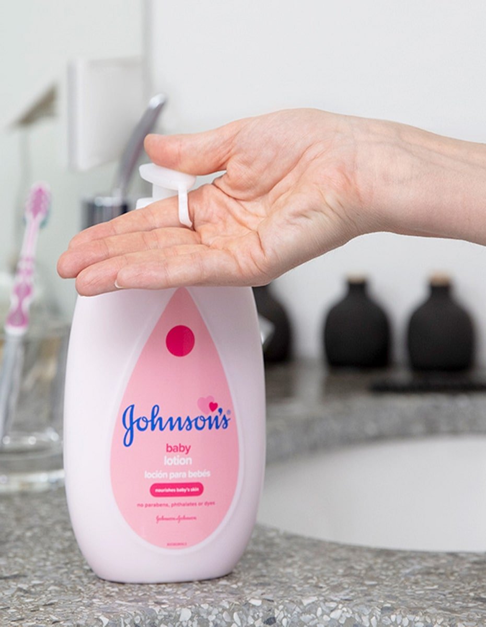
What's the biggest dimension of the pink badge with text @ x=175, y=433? 13.1 cm
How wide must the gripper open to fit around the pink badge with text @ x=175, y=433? 6.2 cm
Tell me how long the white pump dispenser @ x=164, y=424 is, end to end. 20.7 cm
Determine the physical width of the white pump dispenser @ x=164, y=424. 9.9 cm
